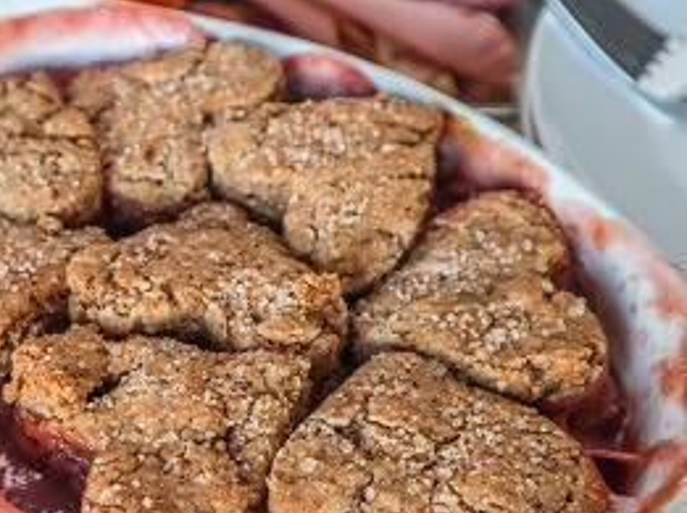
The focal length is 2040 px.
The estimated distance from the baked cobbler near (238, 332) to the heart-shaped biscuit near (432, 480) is 2.3 in.
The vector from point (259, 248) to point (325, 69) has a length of 2.6 in.
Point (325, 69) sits 20.7 in from the camera.
